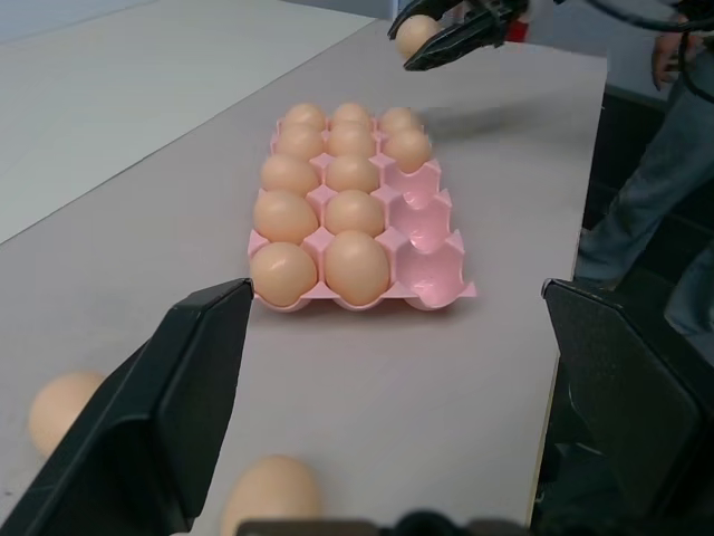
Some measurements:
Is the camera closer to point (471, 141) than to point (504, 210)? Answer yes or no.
no
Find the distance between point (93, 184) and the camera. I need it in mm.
353 millimeters
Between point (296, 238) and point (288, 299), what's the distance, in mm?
47 millimeters
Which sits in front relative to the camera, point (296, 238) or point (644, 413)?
point (644, 413)
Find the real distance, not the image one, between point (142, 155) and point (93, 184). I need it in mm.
53 millimeters
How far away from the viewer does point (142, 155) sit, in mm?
388 millimeters
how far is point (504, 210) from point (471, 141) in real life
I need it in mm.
110 millimeters
